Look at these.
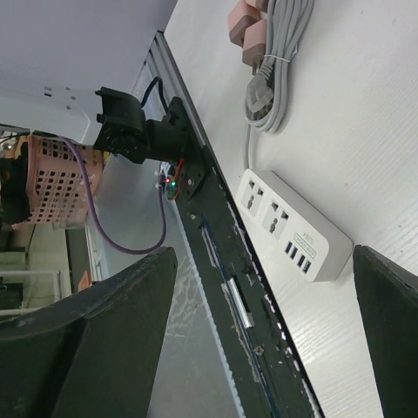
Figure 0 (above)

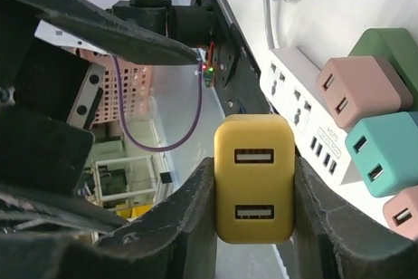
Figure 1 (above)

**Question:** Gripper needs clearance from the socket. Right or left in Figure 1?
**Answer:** Left

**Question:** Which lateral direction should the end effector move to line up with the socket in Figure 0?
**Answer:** Right

